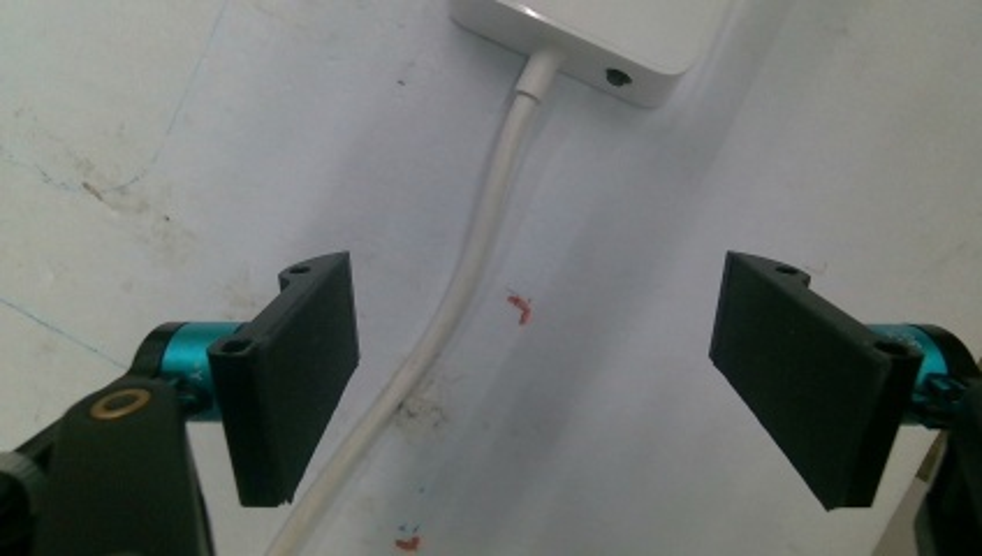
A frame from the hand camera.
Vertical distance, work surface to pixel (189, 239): 0.0 cm.
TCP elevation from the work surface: 6.8 cm.
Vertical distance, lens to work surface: 18.2 cm.
